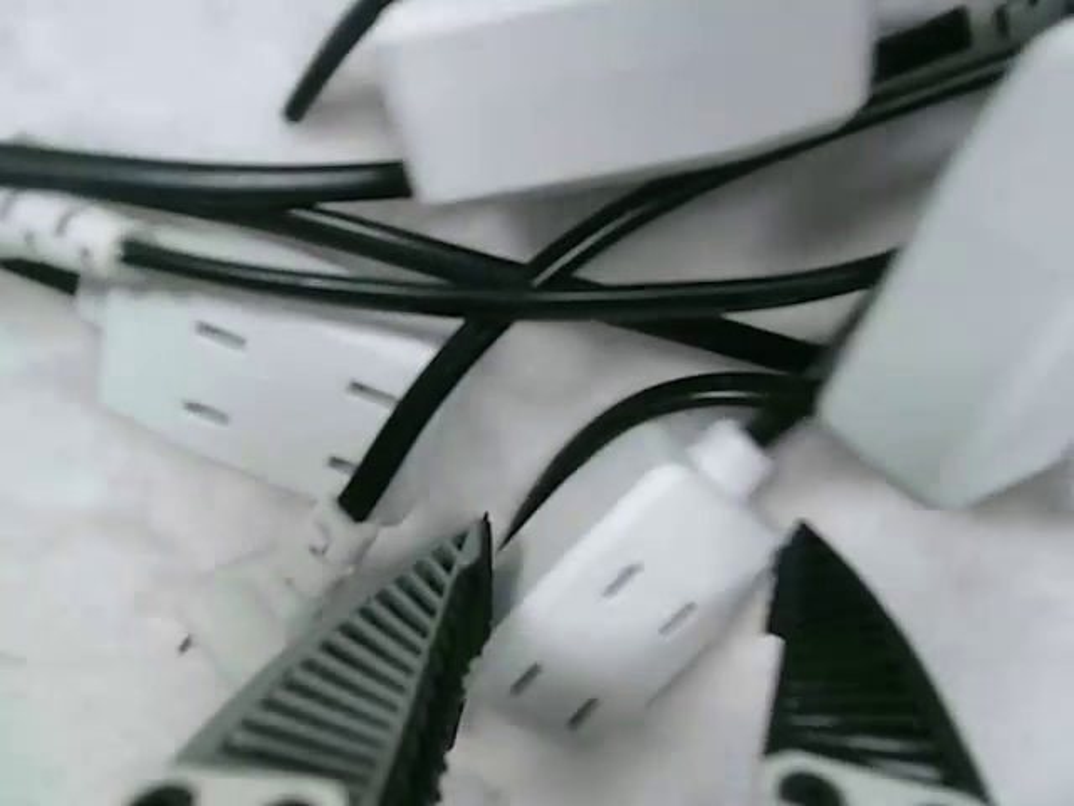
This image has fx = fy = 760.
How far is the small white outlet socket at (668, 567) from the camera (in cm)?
12.7
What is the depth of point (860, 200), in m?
0.107
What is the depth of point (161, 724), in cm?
15.8
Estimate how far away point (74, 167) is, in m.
0.107
